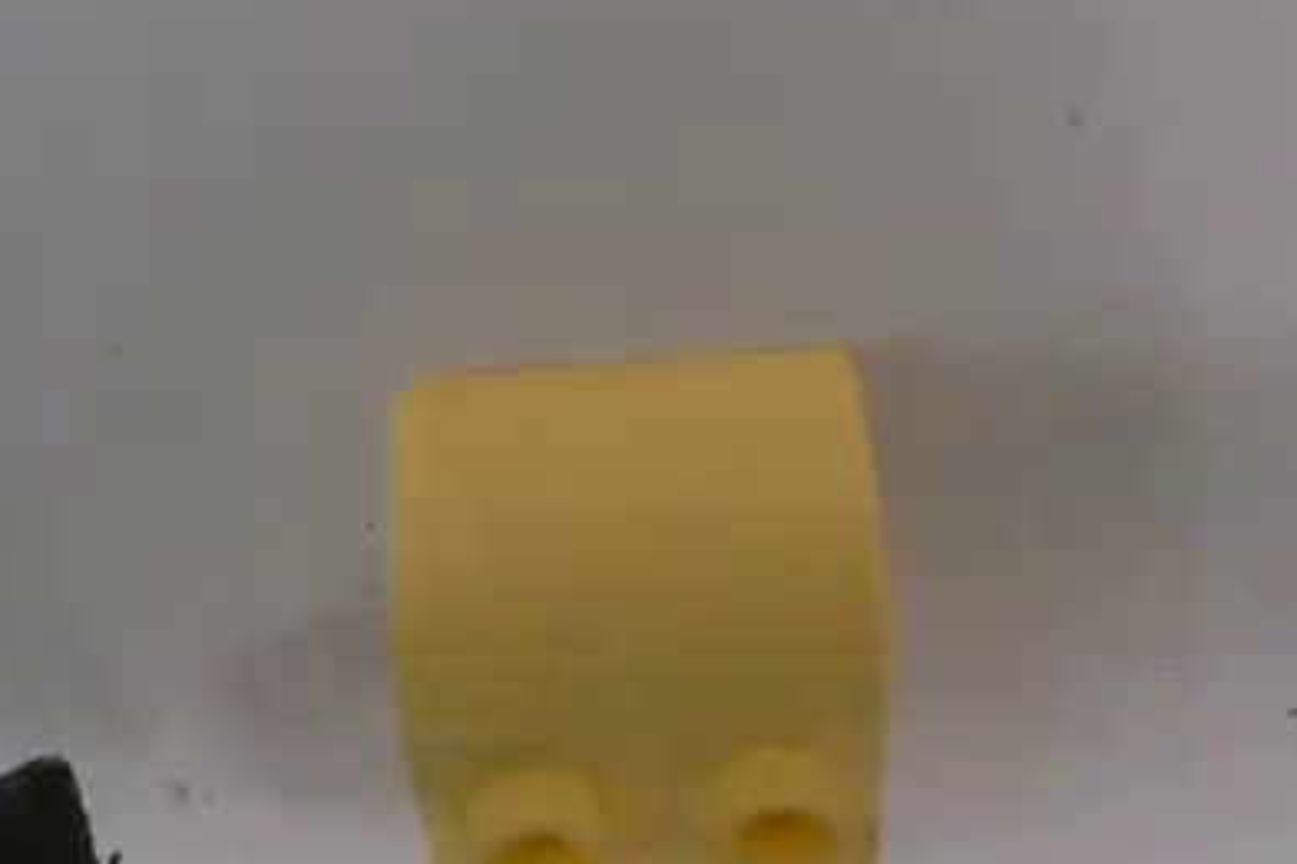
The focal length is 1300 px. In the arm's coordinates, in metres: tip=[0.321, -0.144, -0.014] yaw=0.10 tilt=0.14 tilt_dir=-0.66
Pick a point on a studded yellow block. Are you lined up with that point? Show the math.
Studded yellow block: at (643, 653)
Where the gripper would land: (713, 819)
Gap right in the picture ≈ -0.005 m
Gap up in the picture ≈ 0.022 m
Picture right, in the arm's axes = (cos(yaw), sin(yaw)) = (cos(0.10), sin(0.10)) = (0.995, 0.100)
Picture up, in the arm's axes = (-sin(yaw), cos(yaw)) = (-0.100, 0.995)
Move = gap right · picture right + gap up · picture up = -0.005 · (0.995, 0.100) + 0.022 · (-0.100, 0.995) = (-0.007, 0.021) m
Goal = tip + move = (0.321, -0.144) + (-0.007, 0.021) = (0.314, -0.123) m
Length of the move = √((-0.007)² + 0.021²) = 0.022 m
Lined up (within 0.02 m)? 0.022 ≥ 0.02, so no
